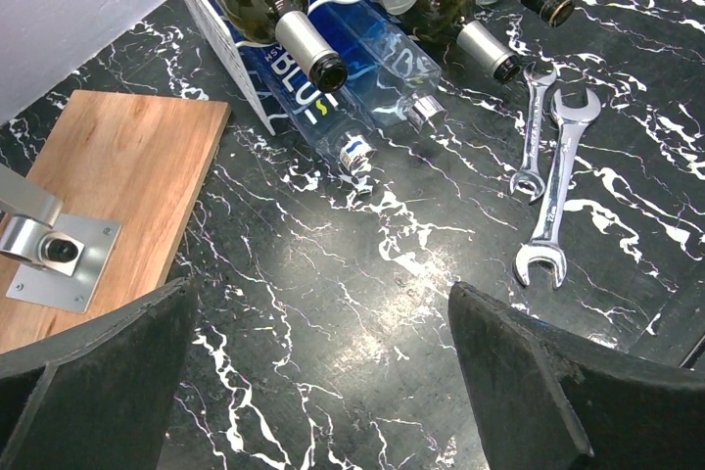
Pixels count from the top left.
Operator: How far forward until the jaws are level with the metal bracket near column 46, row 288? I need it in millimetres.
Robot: The fingertips would come level with the metal bracket near column 46, row 288 after a forward move of 154 millimetres.
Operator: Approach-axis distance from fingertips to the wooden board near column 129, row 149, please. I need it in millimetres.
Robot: Moving straight along its axis, the tool tip reaches the level of the wooden board near column 129, row 149 after 311 millimetres.
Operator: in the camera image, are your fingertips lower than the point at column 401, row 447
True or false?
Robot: False.
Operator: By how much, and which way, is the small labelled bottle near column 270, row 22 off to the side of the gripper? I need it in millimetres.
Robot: The left/right gap between the gripper fingers and the small labelled bottle near column 270, row 22 measures 45 millimetres to the left.
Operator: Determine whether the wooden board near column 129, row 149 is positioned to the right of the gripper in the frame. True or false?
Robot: False.
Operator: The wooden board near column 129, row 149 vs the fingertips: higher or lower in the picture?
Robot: The wooden board near column 129, row 149 is higher in the picture.
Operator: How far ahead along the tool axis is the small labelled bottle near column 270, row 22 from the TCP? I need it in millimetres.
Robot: Along the gripper's pointing direction, the small labelled bottle near column 270, row 22 lies ahead of the fingertips by 275 millimetres.
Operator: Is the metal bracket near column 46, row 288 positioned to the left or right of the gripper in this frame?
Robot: Relative to the gripper, the metal bracket near column 46, row 288 is on the left.
